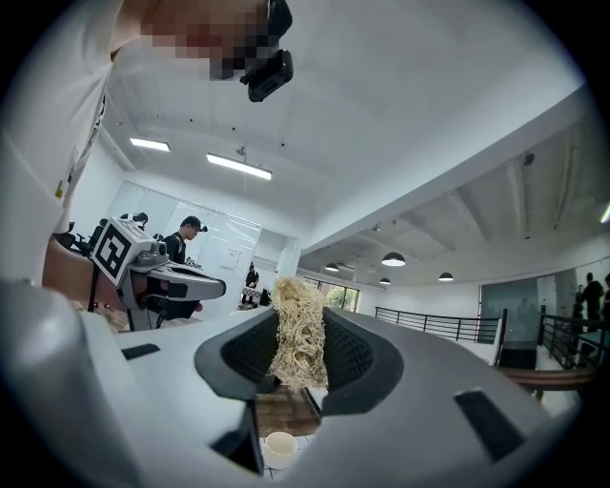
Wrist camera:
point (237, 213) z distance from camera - 3.16 m
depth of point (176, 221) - 2.66 m
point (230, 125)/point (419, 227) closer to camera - point (230, 125)
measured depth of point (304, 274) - 6.10 m
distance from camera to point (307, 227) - 3.60 m
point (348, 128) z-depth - 1.96 m
